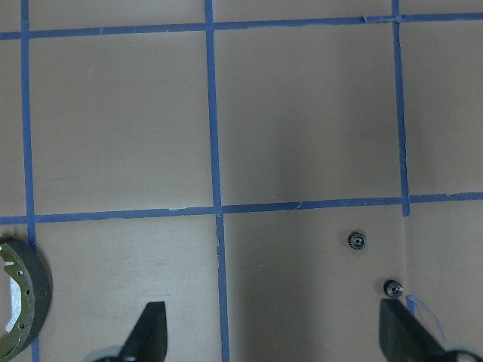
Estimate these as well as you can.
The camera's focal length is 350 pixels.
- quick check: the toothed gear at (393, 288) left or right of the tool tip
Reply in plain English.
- Should be right.
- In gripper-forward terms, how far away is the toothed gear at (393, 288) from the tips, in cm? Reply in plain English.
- Roughly 27.6 centimetres ahead of the tips.
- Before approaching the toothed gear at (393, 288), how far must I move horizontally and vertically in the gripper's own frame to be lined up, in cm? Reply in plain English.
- The gripper should go 17.6 centimetres right and 10.9 centimetres down.
